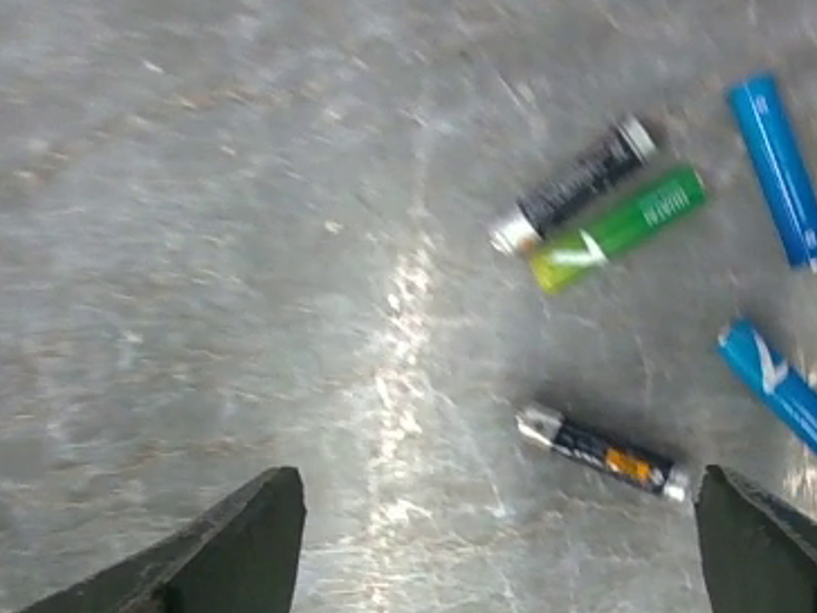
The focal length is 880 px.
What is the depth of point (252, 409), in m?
0.231
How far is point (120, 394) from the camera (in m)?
0.238
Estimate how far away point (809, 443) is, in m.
0.200
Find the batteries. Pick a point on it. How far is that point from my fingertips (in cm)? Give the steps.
Where the fingertips would meet: at (496, 493), depth ≈ 14.9 cm
Batteries: at (616, 227), depth ≈ 19.8 cm
Ahead = object depth − fingertip depth = 19.8 − 14.9 = 4.9 cm
Right of the fingertips ≈ 2.6 cm
Down from the fingertips ≈ -5.4 cm
Distance = √(ahead² + right² + down²) = √(4.9² + 2.6² + (-5.4)²) = 7.7 cm
